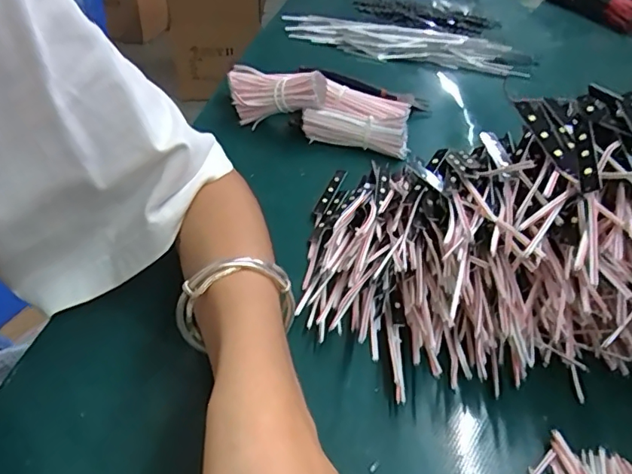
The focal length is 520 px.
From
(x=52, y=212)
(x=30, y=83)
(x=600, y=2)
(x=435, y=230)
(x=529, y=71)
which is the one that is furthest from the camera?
(x=600, y=2)

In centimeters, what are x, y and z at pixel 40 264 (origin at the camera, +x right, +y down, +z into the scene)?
(-16.1, 1.6, 29.6)

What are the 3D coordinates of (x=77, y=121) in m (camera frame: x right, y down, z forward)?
(-0.112, -0.054, 0.239)

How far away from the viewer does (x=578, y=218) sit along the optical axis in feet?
0.903

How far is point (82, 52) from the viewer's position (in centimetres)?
23.4

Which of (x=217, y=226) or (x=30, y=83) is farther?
(x=217, y=226)

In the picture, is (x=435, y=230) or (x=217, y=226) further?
(x=435, y=230)

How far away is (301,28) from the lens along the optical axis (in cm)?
68.4

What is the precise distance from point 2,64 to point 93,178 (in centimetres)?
6.5

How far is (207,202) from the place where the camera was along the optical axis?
28.8cm

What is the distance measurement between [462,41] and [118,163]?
52.8 centimetres

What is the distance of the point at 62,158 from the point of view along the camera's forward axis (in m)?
0.242

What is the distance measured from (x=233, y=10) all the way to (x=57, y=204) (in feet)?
6.453

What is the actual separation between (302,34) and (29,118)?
0.510m

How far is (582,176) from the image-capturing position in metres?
0.269

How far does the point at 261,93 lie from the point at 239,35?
1.692m

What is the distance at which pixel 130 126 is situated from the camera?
0.255 meters

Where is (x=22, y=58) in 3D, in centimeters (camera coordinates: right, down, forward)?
(-12.5, -7.6, 21.4)

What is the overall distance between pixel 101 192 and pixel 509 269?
22.0 cm

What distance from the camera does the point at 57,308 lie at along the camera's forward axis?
30.1 centimetres

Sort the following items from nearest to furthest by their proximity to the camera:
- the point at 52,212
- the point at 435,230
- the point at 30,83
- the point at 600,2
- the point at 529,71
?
the point at 30,83, the point at 52,212, the point at 435,230, the point at 529,71, the point at 600,2

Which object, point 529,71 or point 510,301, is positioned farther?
point 529,71

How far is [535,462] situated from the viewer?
0.850 ft
